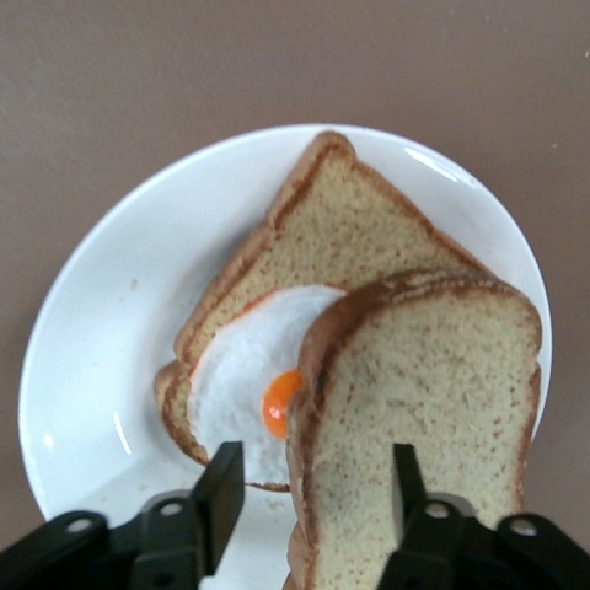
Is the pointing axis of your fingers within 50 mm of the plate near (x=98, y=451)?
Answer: no
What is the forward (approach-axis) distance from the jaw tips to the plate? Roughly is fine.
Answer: 13 mm
